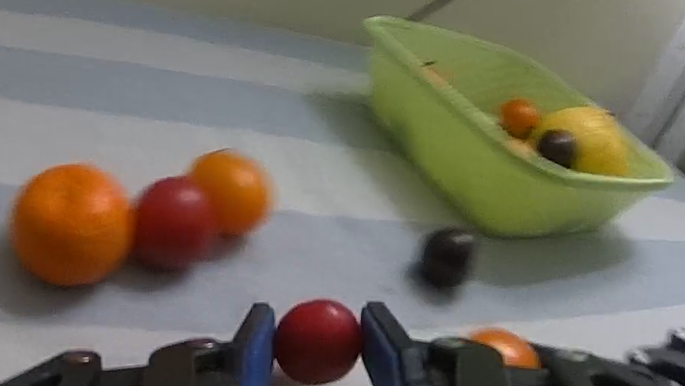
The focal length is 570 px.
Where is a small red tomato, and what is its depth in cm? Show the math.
Pixel: (316, 341)
Edge pixels: (317, 298), (317, 385)
Span in pixels = 385 - 298 = 87 px
Real span ≈ 2.3 cm
Distance = focal length * real span / span in pixels = 570 * 2.3 / 87 = 15.1 cm
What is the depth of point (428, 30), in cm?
37.2
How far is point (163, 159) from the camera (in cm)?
23.4
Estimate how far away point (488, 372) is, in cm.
9.1
